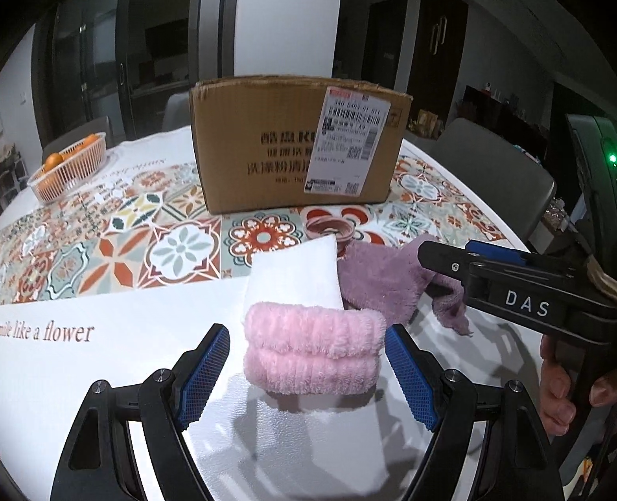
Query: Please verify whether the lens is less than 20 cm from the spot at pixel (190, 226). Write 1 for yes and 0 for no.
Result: 0
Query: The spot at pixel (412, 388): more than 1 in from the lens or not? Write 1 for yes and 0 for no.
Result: 1
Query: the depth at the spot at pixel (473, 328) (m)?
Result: 0.186 m.
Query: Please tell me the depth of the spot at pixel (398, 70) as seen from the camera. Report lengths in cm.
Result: About 200.6 cm from the camera.
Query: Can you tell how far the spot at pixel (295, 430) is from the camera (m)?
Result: It's 0.123 m away.
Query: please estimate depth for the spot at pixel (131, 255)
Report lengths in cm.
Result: Close to 21.7 cm.
